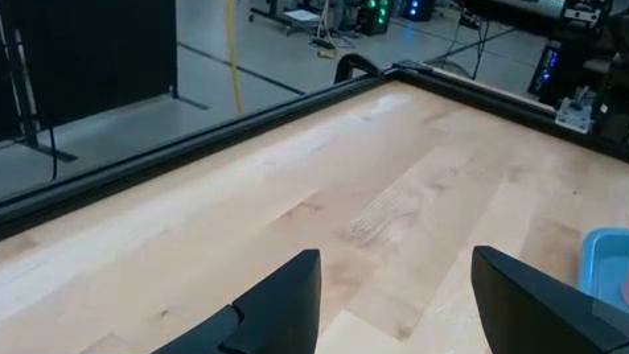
range to the spot at pixel (379, 75) = 780mm
lens-to-spot at pixel (556, 111) distance = 743mm
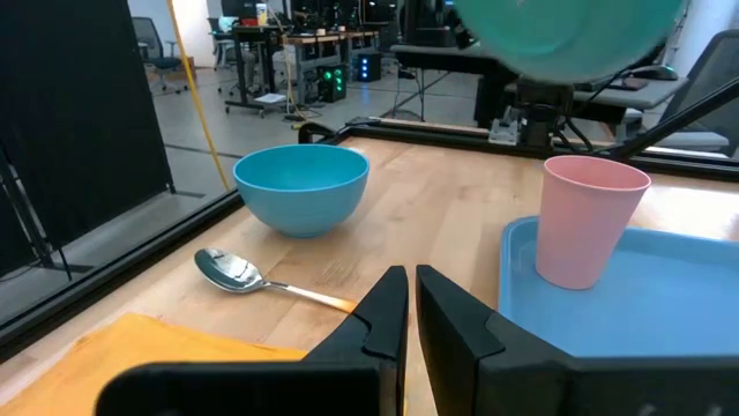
range to the spot at pixel (544, 273) = 374mm
lens-to-spot at pixel (592, 97) distance = 986mm
